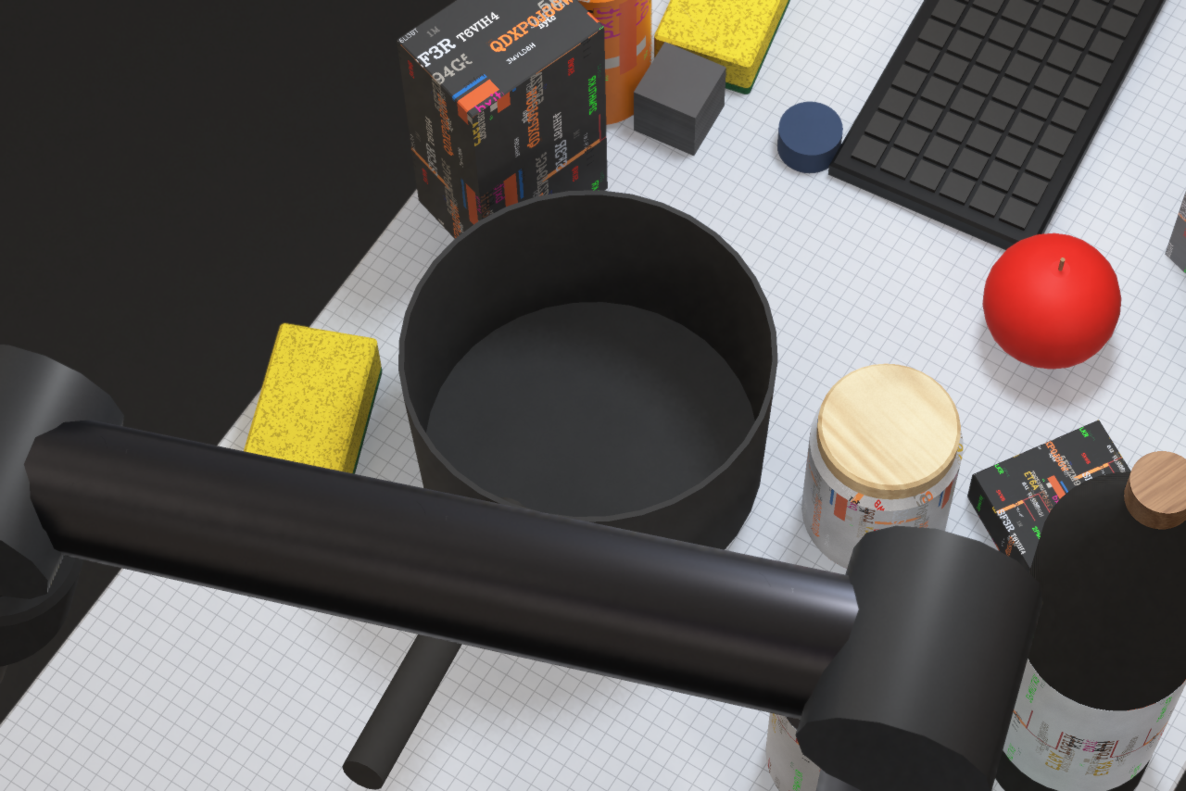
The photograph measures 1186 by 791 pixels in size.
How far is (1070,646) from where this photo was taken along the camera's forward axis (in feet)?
4.06

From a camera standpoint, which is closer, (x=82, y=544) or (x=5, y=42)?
(x=82, y=544)

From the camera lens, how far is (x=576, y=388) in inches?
60.48

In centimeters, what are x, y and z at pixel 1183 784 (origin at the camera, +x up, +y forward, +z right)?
(-30.6, 212.4, 46.5)

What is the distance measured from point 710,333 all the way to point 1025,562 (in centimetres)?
22.4

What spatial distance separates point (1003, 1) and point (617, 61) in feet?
0.83

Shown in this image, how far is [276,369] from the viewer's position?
1507 millimetres

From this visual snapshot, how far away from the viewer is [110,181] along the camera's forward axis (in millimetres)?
2406

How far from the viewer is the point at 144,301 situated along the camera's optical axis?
2.35 m

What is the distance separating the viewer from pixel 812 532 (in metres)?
1.48

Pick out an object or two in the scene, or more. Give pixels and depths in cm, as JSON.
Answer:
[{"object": "jar", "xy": [879, 458], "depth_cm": 139.7}, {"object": "bottle", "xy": [1103, 634], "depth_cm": 121.1}]

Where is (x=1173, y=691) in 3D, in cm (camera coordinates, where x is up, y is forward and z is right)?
(-14.0, 128.1, 27.5)

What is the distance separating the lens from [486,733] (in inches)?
56.82

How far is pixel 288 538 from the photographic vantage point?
87.6 cm

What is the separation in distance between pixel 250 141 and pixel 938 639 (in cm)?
169.4

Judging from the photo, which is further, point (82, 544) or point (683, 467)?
point (683, 467)

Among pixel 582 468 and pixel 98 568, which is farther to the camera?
pixel 98 568

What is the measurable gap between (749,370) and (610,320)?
96 mm
